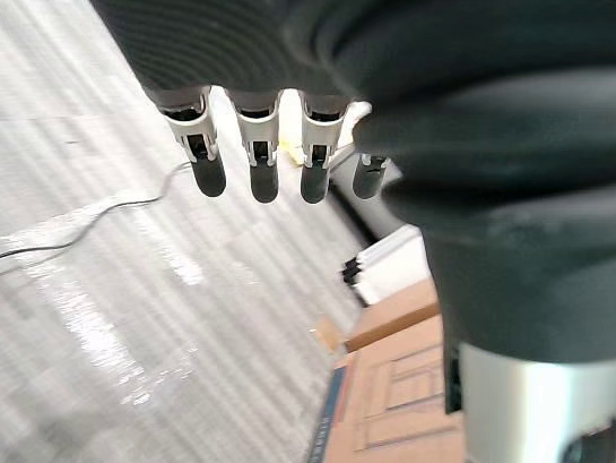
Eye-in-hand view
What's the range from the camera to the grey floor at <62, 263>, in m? Around 0.627 metres.
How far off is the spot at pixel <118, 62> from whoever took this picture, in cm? It's roughly 105.4 centimetres from the lens.
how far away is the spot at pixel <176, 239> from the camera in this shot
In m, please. 0.875 metres from the camera.
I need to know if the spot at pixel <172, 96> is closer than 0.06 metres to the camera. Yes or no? no
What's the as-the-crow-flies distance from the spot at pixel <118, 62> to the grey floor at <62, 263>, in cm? Looks like 72.1 centimetres.
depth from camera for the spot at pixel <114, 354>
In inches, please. Close to 23.7 inches.
